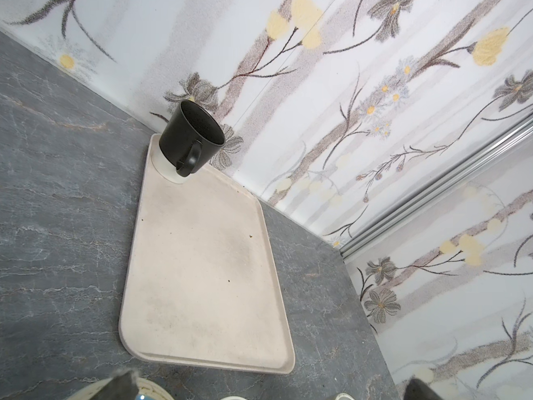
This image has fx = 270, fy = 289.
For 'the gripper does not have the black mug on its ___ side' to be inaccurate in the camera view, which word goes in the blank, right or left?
left
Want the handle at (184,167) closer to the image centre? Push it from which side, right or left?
left
